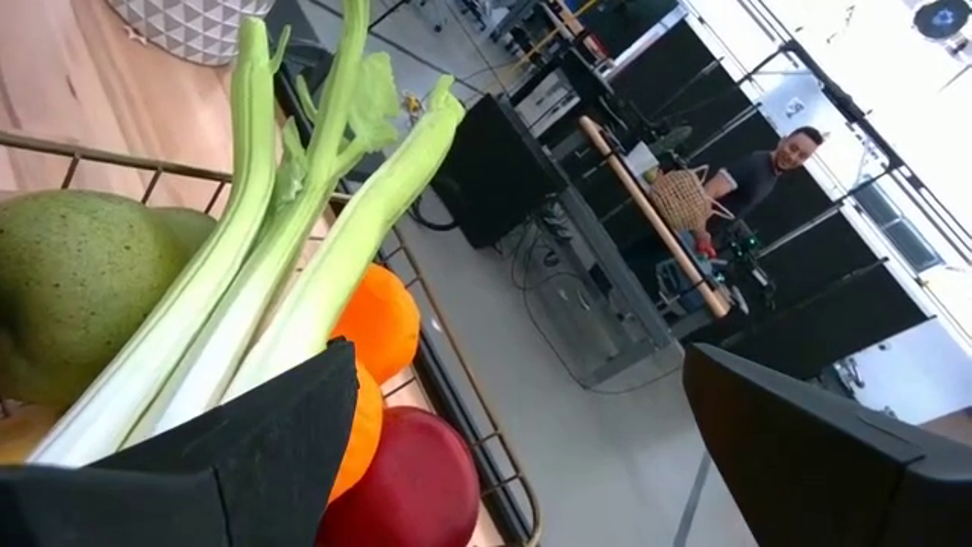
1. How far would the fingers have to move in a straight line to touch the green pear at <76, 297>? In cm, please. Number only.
14.2
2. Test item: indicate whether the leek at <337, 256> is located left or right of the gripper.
left
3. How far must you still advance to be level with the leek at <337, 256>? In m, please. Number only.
0.092
